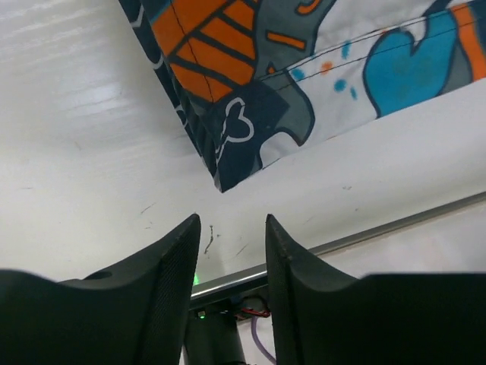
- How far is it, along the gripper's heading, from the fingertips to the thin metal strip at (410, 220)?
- 91 mm
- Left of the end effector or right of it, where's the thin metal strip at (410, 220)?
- right
